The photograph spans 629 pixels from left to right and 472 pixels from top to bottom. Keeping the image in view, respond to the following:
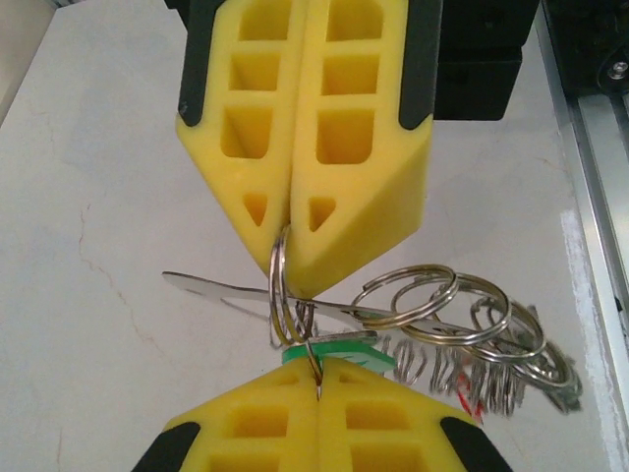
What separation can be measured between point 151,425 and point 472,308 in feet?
0.871

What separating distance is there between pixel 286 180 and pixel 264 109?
0.015 m

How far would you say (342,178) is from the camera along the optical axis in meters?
0.069

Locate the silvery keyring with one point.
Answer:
(279, 280)

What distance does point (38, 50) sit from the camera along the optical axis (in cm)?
62.2

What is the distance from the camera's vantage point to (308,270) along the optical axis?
2.80 inches

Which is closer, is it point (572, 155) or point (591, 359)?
point (591, 359)

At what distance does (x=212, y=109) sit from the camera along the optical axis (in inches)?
3.03

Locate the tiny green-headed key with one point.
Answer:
(339,346)

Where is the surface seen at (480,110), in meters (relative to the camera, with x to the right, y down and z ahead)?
(0.054, -0.041, 0.125)

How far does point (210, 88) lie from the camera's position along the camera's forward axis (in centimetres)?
7.8

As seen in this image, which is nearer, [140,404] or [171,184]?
[140,404]

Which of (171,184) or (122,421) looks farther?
(171,184)

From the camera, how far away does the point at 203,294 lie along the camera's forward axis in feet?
1.127

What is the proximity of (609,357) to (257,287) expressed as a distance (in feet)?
0.829

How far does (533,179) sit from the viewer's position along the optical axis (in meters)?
0.297

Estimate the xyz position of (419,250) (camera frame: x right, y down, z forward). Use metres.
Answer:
(0.081, 0.012, 0.302)

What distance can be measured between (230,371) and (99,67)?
19.16 inches

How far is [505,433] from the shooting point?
23.9cm
